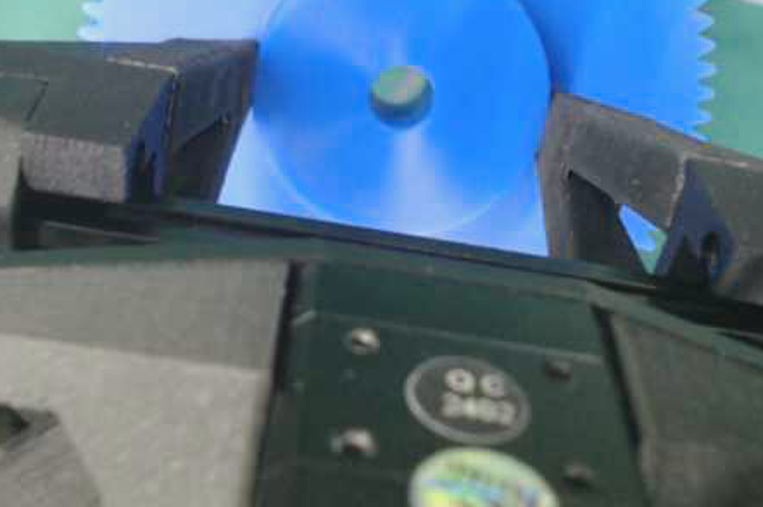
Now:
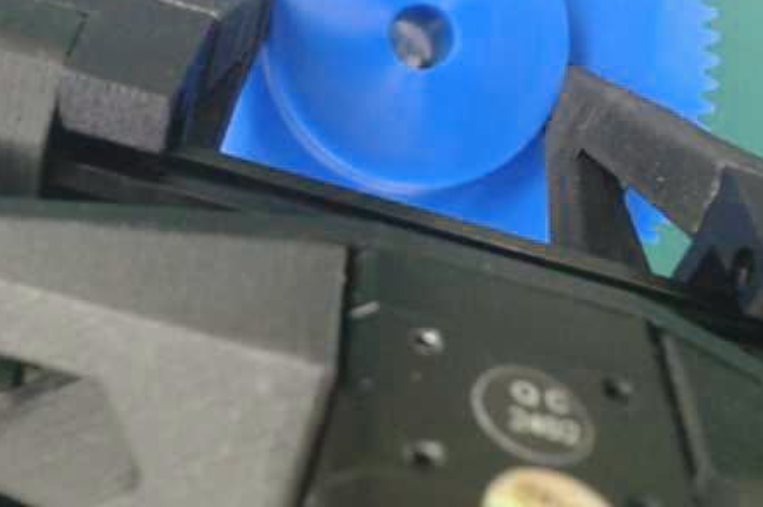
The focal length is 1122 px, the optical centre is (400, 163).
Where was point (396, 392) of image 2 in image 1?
moved
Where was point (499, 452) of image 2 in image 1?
moved
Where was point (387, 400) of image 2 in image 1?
moved
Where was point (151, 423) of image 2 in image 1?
moved
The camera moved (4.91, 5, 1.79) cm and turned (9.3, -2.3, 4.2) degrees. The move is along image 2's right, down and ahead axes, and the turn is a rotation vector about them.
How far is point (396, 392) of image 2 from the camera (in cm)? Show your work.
Same point in image 1: it moved, so can't triangulate
Estimated depth ≈ 8.2 cm
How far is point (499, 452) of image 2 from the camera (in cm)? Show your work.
Same point in image 1: it moved, so can't triangulate
Estimated depth ≈ 8.0 cm
